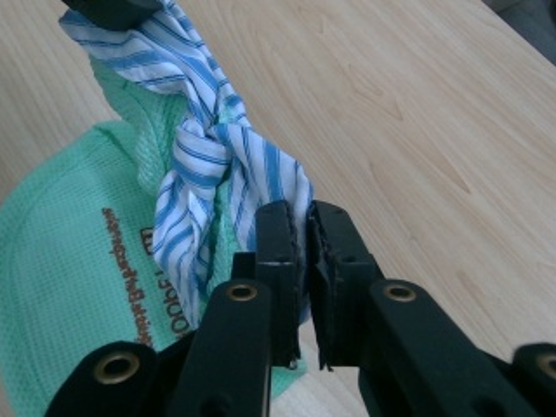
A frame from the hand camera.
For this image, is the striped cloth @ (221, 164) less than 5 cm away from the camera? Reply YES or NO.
NO.
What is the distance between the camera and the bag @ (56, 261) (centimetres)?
18.8 cm.
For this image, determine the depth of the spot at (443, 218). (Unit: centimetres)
25.5 cm.
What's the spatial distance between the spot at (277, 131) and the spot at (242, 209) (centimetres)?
16.6 cm.
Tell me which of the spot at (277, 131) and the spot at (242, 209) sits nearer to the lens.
The spot at (242, 209).
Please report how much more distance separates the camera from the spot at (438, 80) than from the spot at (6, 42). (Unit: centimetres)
6.9 cm.
